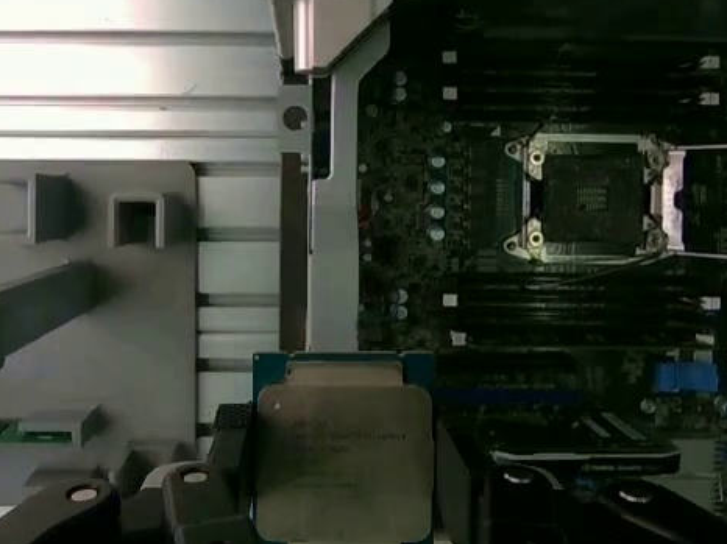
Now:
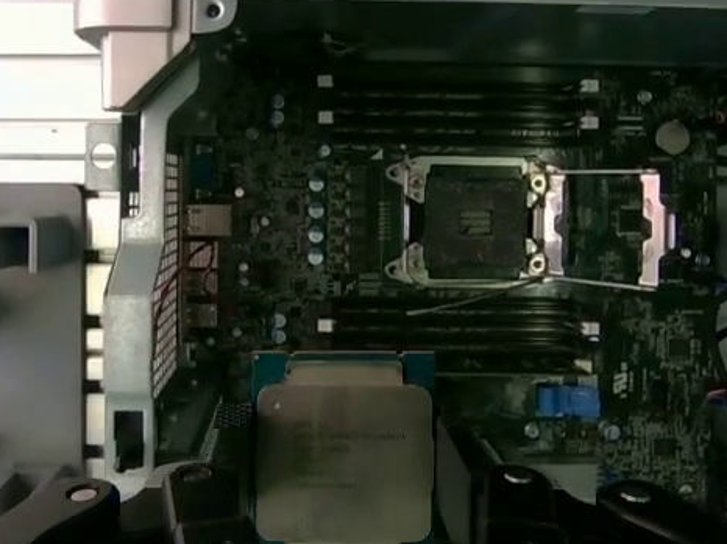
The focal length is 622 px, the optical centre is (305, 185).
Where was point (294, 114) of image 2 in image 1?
[413, 91]
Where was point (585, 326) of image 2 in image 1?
[706, 300]
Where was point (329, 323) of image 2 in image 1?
[454, 298]
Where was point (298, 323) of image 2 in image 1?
[417, 299]
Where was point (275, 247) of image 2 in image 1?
[395, 223]
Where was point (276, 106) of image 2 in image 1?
[398, 83]
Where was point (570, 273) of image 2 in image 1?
[689, 248]
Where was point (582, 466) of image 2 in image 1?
[699, 441]
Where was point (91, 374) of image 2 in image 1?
[202, 353]
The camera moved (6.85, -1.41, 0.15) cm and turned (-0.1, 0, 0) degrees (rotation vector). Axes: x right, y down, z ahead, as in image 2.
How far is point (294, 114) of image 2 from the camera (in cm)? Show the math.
Same point in image 1: (413, 91)
Lens distortion: small
Corrected for the turn = (413, 91) rotated by (0.1, 0, 0) degrees = (413, 90)
Disparity in x = 413 − 294 = 119 px
Pixels from centre = 413 − 305 = 108 px
Depth = (focal length × move right − pixels from centre × move ahead) / disparity = (622 × 6.85 − 108 × 0.15) / 119 = (4260.7 − 16.2) / 119 = 4244.5 / 119 = 35.7 cm
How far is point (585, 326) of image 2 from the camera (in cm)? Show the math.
Same point in image 1: (706, 300)
Lens distortion: small
Corrected for the turn = (706, 300) rotated by (0.1, 0, 0) degrees = (706, 299)
Disparity in x = 706 − 585 = 121 px
Pixels from centre = 706 − 305 = 401 px
Depth = (focal length × move right − pixels from centre × move ahead) / disparity = (622 × 6.85 − 401 × 0.15) / 121 = (4260.7 − 60.15) / 121 = 4200.55 / 121 = 34.7 cm
